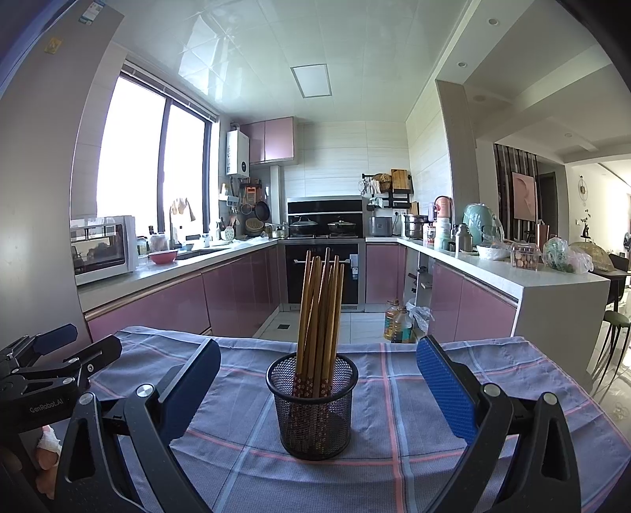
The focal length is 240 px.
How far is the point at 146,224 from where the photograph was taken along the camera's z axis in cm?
144.4

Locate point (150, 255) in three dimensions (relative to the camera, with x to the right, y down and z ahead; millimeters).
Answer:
(-871, -95, 1053)

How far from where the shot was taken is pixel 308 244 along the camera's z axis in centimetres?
247.3

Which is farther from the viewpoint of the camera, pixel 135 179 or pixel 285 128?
pixel 285 128

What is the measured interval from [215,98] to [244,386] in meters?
2.55

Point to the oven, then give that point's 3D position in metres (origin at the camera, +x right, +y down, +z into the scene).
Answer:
(350, 284), at (0.356, 0.114, 2.500)

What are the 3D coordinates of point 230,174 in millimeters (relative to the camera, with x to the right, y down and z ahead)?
(-942, -1080, 2369)

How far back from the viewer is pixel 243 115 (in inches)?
90.42

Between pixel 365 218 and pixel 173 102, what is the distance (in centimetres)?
243.5

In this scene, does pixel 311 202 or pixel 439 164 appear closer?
pixel 439 164

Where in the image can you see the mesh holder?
(312, 407)

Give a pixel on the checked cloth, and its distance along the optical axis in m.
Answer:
(414,399), 0.279 m

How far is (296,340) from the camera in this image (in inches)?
78.89

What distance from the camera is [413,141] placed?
2413mm

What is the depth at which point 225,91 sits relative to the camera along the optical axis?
1.71 metres

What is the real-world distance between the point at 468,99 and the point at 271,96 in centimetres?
209.1

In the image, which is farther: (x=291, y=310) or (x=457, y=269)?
(x=291, y=310)

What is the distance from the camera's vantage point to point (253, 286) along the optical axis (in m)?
1.93

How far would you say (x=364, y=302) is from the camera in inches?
99.18

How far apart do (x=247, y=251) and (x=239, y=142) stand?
146.6 cm
